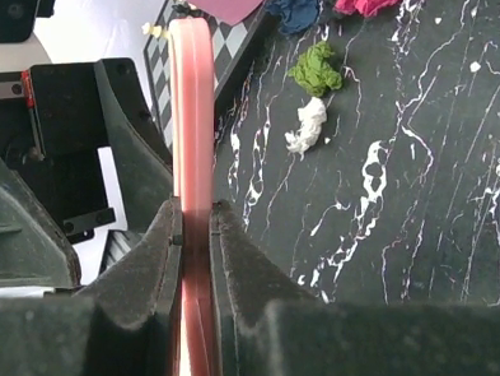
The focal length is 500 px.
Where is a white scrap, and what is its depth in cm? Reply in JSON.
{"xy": [312, 116], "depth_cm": 41.1}
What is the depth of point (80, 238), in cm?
27.6
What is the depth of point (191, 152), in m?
0.121
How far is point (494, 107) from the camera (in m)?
0.284
